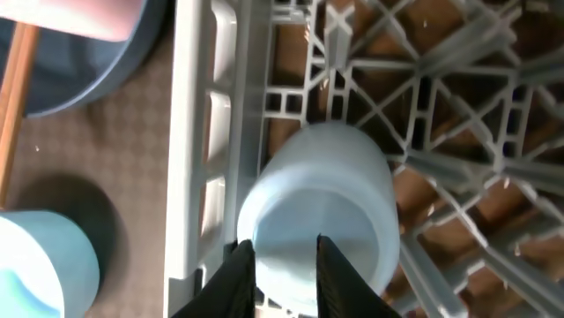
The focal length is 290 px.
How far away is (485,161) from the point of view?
0.170m

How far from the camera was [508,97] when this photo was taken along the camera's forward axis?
0.158 metres

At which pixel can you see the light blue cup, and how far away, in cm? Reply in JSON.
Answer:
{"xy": [318, 203], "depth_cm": 9.4}

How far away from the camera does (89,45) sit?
0.717ft

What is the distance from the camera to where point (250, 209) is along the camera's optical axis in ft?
0.330

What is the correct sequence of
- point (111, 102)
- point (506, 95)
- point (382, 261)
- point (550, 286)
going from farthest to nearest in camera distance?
1. point (111, 102)
2. point (506, 95)
3. point (550, 286)
4. point (382, 261)

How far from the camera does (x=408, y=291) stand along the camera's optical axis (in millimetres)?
189

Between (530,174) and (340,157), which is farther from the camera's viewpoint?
(530,174)

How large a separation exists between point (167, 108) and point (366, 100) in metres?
0.142

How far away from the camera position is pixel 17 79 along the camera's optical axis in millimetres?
176

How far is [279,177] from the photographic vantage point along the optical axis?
0.098 meters

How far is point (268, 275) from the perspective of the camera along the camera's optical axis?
100 mm

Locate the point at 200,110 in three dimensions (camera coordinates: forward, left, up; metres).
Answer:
(0.112, 0.031, 0.018)

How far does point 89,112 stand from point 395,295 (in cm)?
26.7

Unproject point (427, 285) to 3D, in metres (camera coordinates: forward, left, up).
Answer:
(0.119, -0.062, -0.054)

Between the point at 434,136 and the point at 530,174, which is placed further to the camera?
the point at 434,136

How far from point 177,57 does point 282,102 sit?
3.47 inches

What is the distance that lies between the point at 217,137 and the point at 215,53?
3.9cm
